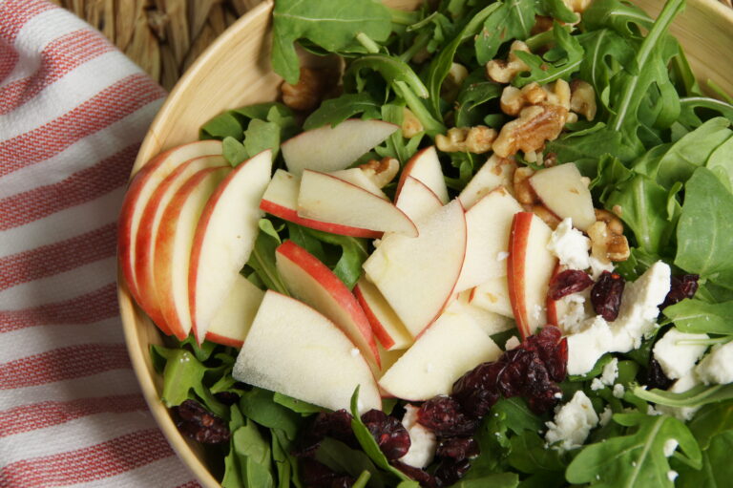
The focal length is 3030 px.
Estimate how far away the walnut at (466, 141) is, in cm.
109.8
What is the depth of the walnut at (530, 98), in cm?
104.0
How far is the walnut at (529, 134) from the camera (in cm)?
109.3
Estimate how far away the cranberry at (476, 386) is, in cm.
104.7
